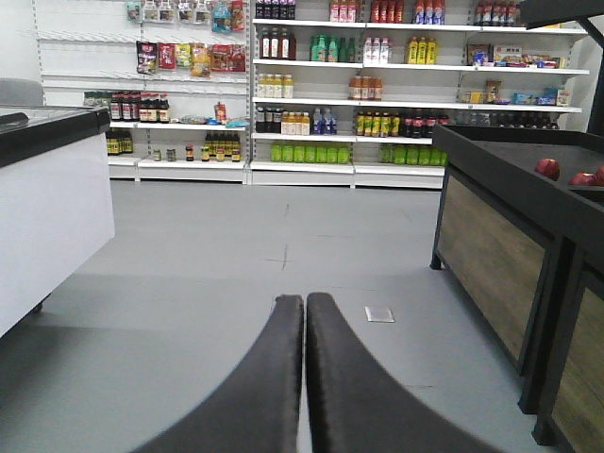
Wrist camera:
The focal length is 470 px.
Query: Which would the camera see as farther away: point (301,150) or point (147,285)? Answer in a sentence.
Result: Point (301,150) lies farther out.
Query: camera to the stocked shelves seen at (377,94) distance pls
Answer in a sentence.
Result: That's 3.99 m.
Query: distance from camera to point (227,47)? Answer in a sentence.
Result: It's about 4.02 m away.
Query: Identify whichever of point (143,28) and point (92,349) lies farther from the camera. Answer in a sentence.
Result: It's point (143,28).
Query: Give the depth of point (518,430) relative to the camera. Answer in a sentence.
Result: It's 1.41 m away.
